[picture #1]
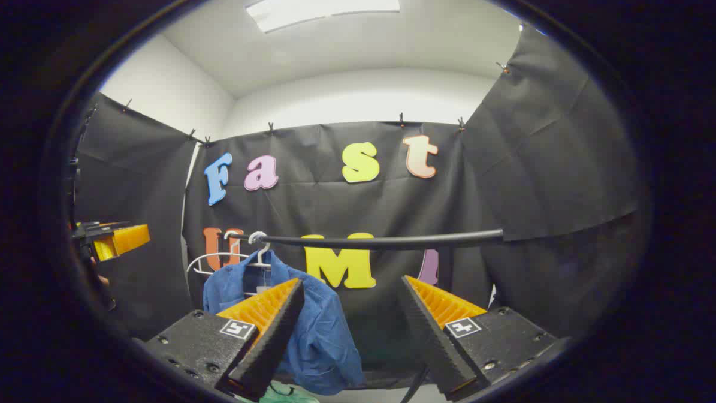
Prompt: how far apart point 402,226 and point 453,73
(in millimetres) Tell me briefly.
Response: Best guess: 2171 mm.

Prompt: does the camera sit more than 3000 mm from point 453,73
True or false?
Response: false

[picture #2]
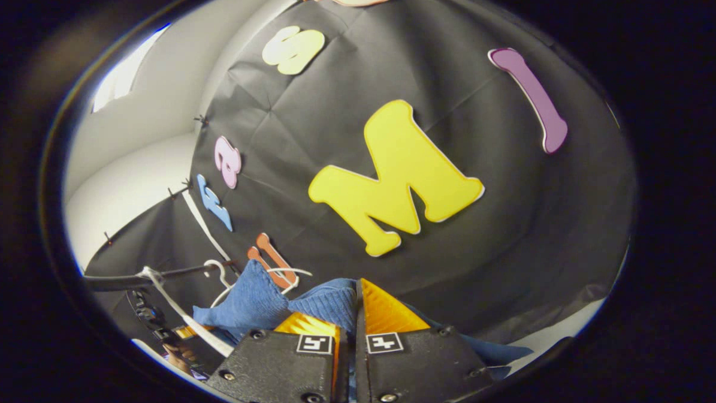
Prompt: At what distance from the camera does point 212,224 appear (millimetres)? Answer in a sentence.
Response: I'd say 866 mm.

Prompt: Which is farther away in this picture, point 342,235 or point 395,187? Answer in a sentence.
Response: Point 342,235 lies farther out.

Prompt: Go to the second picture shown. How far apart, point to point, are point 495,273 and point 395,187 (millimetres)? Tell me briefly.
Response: 391 mm or so.

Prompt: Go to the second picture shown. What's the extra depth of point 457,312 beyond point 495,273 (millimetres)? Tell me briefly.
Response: About 82 mm further away.

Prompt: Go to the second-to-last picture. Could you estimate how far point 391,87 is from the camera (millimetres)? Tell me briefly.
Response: Somewhere near 1519 mm.

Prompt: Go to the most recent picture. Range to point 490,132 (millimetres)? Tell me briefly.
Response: About 297 mm.

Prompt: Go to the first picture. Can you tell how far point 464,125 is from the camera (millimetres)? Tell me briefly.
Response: Roughly 996 mm from the viewpoint.

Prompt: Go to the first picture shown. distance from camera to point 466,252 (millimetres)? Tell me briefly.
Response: Somewhere near 805 mm.

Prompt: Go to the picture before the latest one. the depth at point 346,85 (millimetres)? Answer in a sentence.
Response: That's 1577 mm.

